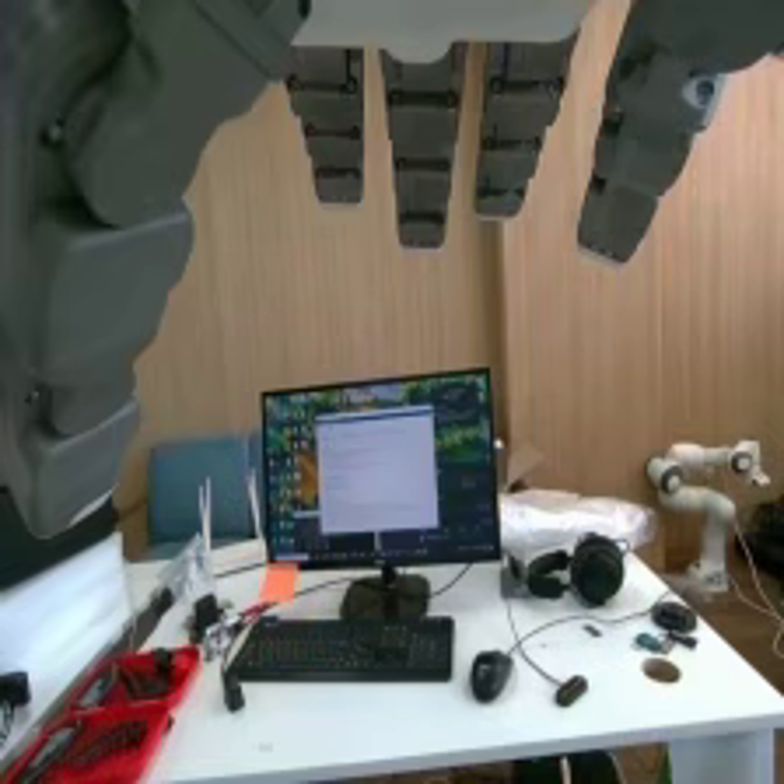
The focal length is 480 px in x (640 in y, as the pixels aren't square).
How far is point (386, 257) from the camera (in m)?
2.747
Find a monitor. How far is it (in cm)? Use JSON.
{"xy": [397, 470], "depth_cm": 109.0}
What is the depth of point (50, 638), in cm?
105.8
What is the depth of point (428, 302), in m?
2.757
